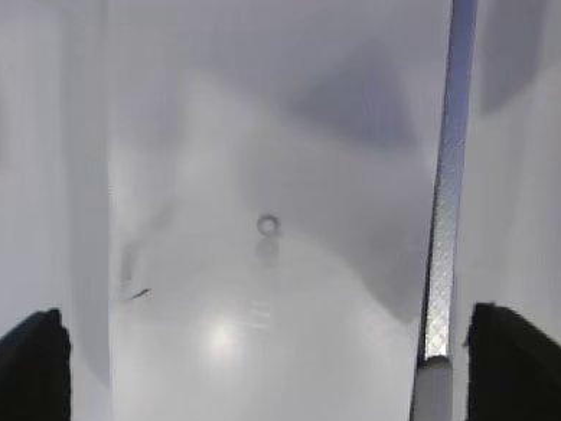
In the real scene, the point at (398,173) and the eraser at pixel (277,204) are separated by 2.3 cm, point to point.
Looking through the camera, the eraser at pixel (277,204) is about 13.0 cm away.
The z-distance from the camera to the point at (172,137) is 12.8 cm.
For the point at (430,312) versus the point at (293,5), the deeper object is the point at (430,312).
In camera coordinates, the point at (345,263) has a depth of 13.3 cm.
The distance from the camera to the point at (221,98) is 12.6 cm.
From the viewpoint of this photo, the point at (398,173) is 12.9 cm away.
